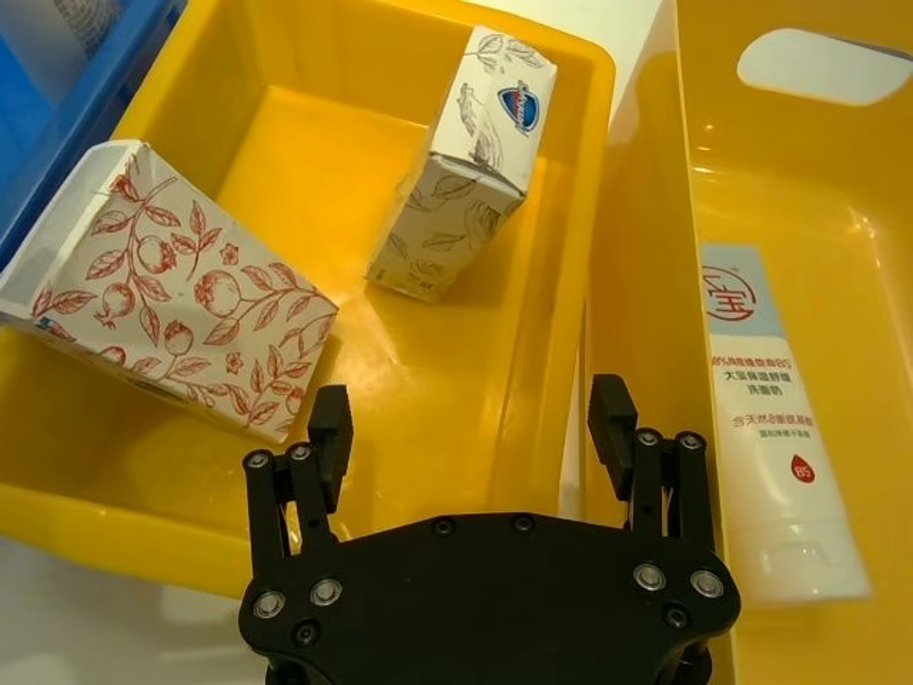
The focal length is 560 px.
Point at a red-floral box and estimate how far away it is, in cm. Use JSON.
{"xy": [134, 271], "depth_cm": 16.7}
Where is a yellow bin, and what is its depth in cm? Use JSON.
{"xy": [293, 107], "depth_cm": 30.5}
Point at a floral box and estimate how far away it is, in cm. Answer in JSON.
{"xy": [467, 181], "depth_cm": 17.9}
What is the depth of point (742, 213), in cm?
32.7
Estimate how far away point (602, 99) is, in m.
0.245
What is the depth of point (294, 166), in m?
0.292
